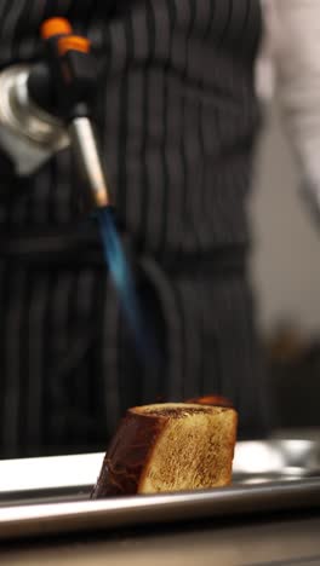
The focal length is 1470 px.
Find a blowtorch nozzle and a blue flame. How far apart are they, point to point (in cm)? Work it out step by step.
Blowtorch nozzle: at (90, 159), depth ≈ 117.3 cm
Blue flame: at (124, 282), depth ≈ 121.7 cm
Difference across the image ≈ 10.2 cm
Depth difference = 121.7 − 117.3 = 4.4 cm
Total distance = √(difference across the image² + depth difference²) = √(10.2² + 4.4²) = 11.1 cm
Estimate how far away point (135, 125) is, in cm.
138.9
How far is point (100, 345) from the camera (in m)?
1.35
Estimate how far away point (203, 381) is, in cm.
138.4
